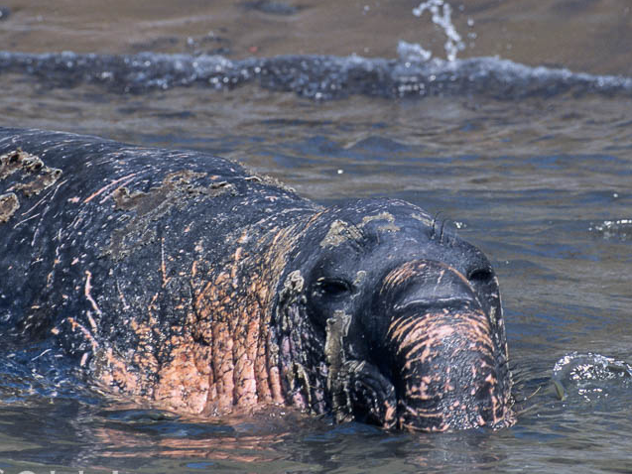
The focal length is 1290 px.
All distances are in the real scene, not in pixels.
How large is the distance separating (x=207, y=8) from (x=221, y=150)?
505 cm

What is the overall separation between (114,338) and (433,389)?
1.43 m

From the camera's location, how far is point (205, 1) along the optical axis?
14.7 metres

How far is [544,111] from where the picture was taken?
11368 millimetres

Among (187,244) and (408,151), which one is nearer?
(187,244)

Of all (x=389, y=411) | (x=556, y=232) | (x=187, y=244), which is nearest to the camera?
(x=389, y=411)

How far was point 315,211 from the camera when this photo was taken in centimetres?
500

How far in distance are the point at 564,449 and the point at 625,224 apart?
3981 mm

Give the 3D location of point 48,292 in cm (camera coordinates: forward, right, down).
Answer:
(522, -109, 22)

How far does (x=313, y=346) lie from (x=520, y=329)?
1807 mm

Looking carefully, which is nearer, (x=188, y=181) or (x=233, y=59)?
(x=188, y=181)

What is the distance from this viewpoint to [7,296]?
5.34m

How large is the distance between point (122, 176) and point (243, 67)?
25.0 feet

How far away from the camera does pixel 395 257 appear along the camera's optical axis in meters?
4.32

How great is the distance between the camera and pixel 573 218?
8.23 meters

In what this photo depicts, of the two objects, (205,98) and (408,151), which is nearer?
(408,151)

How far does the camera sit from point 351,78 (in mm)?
12608

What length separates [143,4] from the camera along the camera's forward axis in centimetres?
1471

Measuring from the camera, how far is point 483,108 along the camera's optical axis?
456 inches

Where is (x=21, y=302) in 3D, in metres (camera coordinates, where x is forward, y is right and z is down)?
(5.29, -1.22, 0.27)

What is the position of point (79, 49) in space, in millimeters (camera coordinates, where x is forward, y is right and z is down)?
(13760, -2537, -2021)

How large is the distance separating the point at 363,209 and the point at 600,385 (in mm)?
1270

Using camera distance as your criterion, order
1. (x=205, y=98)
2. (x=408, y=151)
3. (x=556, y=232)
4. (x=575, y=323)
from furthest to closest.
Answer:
(x=205, y=98) → (x=408, y=151) → (x=556, y=232) → (x=575, y=323)
